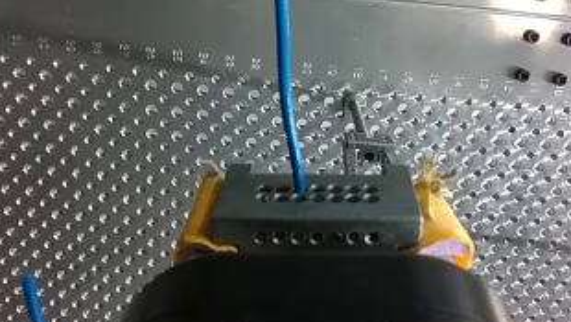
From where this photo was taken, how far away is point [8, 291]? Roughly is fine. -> 54 cm
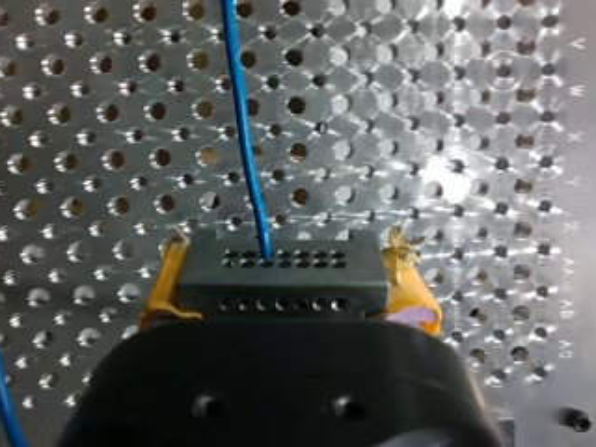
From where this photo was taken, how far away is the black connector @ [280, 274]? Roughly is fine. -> 11 cm
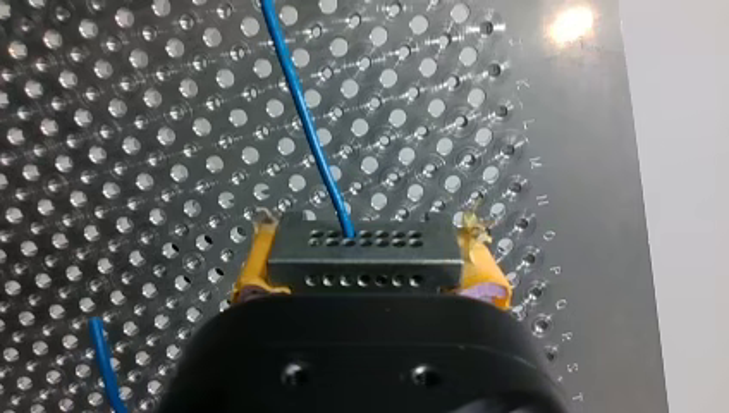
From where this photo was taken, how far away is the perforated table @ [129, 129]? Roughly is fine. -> 28 cm
